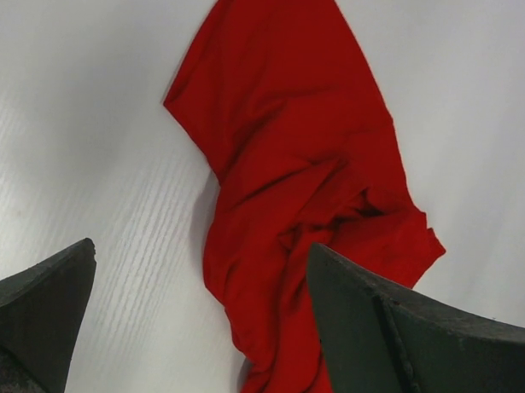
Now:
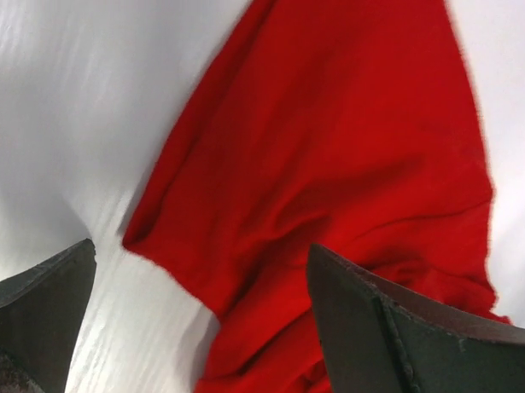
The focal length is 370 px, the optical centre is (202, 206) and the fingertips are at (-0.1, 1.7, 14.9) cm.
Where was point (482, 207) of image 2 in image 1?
[389, 127]
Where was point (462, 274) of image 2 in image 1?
[395, 194]
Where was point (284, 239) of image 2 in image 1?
[259, 122]
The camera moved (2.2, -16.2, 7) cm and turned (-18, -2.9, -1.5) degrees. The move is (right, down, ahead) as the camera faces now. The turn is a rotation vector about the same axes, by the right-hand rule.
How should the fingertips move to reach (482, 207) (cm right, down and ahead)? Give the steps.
Match in image 1: (389, 127)
Lens distortion: small
With the camera's turn undone = (389, 127) rotated by (18, 2.9, 1.5) degrees = (444, -6)
Parallax in y = -6 - 207 = -213 px
Pixels from centre = -6 - 206 = -212 px
Depth = (focal length * move down - pixels from centre * move ahead) / parallax = (370 * (-16.2) - (-212) * 7) / (-213) = (-5994 - (-1484)) / (-213) = -4510 / (-213) = 21.2 cm
Right of the camera ≈ 16.3 cm
Down from the camera ≈ 0.1 cm
From the fingertips = (right, down, depth) - fingertips = (16.3, 0.1, 21.2) - (-0.1, 1.7, 14.9) = (16.4, -1.6, 6.3) cm
Is that point where the fingertips would close? no
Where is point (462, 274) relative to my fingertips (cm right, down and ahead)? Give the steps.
Match in image 1: (395, 194)
Lens distortion: small
With the camera's turn undone = (395, 194) rotated by (18, 2.9, 1.5) degrees = (434, 76)
Parallax in y = 76 - 274 = -198 px
Pixels from centre = 76 - 206 = -130 px
Depth = (focal length * move down - pixels from centre * move ahead) / parallax = (370 * (-16.2) - (-130) * 7) / (-198) = (-5994 - (-910)) / (-198) = -5084 / (-198) = 25.7 cm
Right of the camera ≈ 18.3 cm
Down from the camera ≈ 4.8 cm
From the fingertips = (right, down, depth) - fingertips = (18.3, 4.8, 25.7) - (-0.1, 1.7, 14.9) = (18.4, 3.1, 10.8) cm
Is that point where the fingertips would close? no
